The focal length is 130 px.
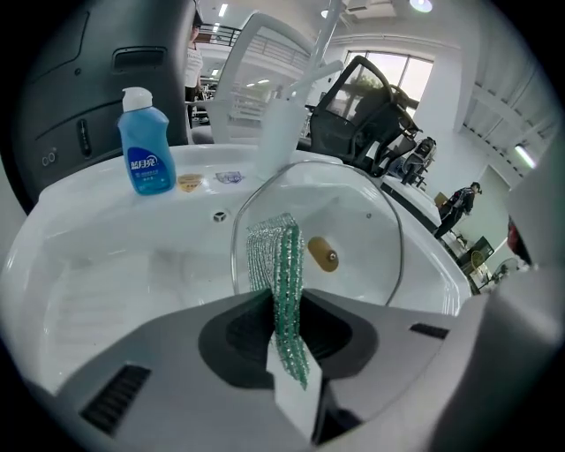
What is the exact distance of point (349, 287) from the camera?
268 millimetres

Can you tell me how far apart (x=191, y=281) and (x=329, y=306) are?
0.670 feet

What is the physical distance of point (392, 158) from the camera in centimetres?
134.7

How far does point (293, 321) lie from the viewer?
0.084 m

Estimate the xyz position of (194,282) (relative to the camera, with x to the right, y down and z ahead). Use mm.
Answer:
(-140, 90, 178)

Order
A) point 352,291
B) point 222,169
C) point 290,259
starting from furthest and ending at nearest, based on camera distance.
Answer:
point 352,291, point 222,169, point 290,259

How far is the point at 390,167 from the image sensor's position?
153.8 centimetres

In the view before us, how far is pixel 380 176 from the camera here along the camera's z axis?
61.44 inches

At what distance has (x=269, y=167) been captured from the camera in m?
0.182

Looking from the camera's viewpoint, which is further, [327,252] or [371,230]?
[371,230]

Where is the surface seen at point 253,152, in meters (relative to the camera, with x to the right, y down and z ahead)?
(-0.054, -0.132, 0.221)

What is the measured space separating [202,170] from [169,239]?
10.9cm

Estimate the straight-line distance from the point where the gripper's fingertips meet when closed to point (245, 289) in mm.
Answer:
147

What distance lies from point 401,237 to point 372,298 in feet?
0.488

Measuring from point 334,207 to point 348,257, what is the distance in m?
0.128

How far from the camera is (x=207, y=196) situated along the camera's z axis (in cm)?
14.8

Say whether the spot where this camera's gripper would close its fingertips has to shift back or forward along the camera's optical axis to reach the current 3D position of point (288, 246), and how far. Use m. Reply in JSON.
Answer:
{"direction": "back", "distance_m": 0.019}

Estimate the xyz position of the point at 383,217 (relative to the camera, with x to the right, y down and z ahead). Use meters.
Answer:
(0.211, -0.016, 0.243)

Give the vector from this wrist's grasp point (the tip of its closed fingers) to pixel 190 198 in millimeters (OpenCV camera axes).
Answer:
(-118, -85, 28)

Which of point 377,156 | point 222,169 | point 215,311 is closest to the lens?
point 215,311

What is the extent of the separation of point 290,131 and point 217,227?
0.533ft

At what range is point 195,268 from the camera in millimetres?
180

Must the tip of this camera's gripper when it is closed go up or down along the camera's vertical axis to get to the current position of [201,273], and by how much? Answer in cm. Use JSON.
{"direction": "down", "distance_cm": 2.4}

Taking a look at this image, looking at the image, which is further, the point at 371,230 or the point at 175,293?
the point at 371,230

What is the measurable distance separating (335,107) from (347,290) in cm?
85.3

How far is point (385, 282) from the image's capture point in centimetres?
24.0
